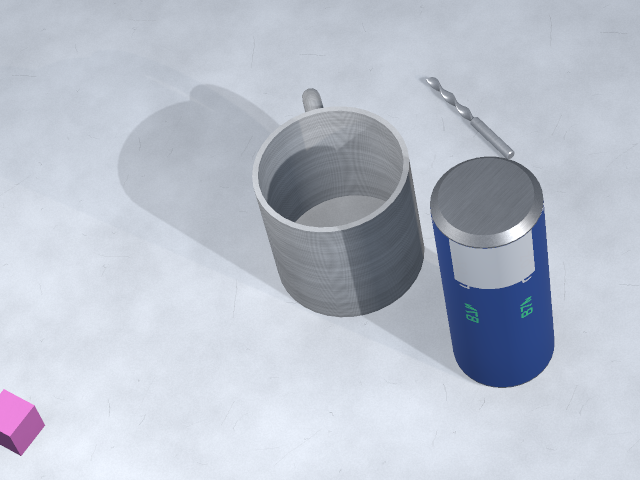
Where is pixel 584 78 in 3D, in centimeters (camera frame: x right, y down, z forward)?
(15.3, -9.4, 105.0)

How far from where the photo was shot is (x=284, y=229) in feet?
3.038

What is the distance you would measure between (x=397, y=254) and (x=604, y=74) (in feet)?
0.620

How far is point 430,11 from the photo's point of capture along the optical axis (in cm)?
109.8

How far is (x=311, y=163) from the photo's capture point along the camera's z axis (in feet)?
3.250

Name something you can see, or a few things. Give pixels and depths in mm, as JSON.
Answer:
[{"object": "can", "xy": [494, 270], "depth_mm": 847}]

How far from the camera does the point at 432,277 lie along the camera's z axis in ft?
3.230

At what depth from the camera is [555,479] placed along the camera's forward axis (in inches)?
35.55

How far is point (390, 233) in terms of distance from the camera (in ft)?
3.064

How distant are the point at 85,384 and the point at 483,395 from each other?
0.215 m

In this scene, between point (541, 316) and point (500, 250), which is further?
point (541, 316)

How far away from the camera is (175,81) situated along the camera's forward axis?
3.592ft

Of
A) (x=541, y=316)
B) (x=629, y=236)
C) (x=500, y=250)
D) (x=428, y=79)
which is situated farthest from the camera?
(x=428, y=79)

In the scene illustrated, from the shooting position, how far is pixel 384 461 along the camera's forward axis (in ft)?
3.028

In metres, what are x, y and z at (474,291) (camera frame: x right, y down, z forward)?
(0.074, 0.025, 0.864)

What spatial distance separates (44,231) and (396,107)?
0.216 m

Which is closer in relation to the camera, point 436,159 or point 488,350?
point 488,350

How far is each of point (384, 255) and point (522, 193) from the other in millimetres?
122
